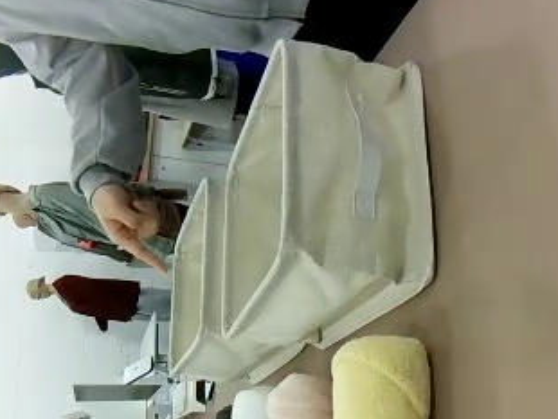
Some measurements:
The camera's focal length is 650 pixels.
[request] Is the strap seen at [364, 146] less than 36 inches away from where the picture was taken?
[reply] yes
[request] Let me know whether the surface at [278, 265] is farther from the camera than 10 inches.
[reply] yes
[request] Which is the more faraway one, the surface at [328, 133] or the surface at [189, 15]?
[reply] the surface at [189, 15]
